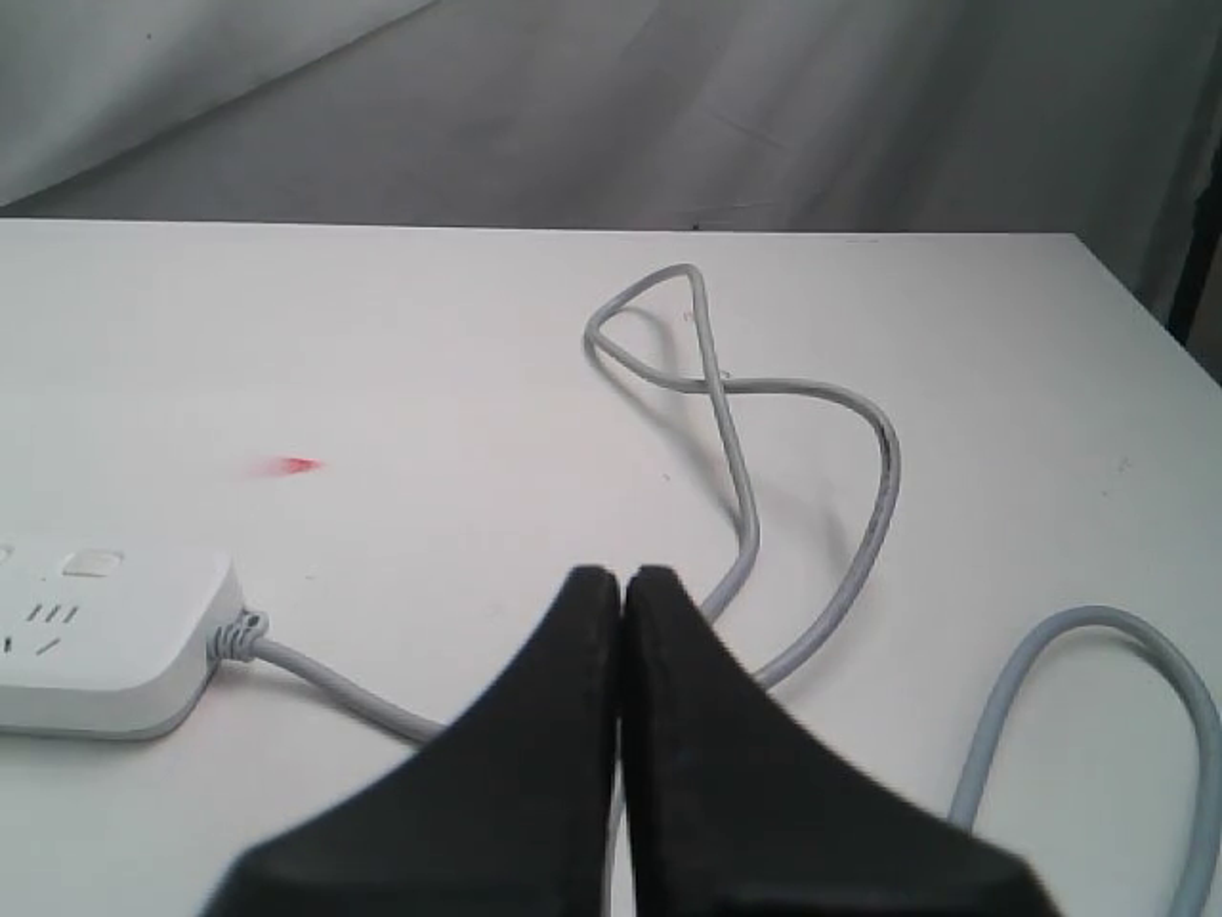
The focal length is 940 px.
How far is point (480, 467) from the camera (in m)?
0.441
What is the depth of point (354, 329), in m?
0.547
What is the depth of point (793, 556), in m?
0.394
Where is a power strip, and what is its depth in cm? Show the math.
Pixel: (107, 625)
Edges: (110, 738), (123, 545)
Apparent size = sqrt((123 - 110)^2 + (738 - 545)^2) = 193 px
Real size: about 7.0 cm
Distance from the camera = focal length * real size / apparent size = 940 * 7.0 / 193 = 34.1 cm
